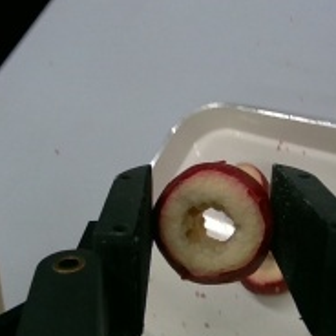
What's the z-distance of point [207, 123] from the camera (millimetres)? 258 millimetres
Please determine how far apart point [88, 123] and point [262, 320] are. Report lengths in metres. 0.23 metres
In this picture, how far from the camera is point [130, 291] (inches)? 3 inches
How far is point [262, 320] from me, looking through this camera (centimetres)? 18 centimetres
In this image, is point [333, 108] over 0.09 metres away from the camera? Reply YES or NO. YES
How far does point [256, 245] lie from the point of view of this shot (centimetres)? 8 centimetres
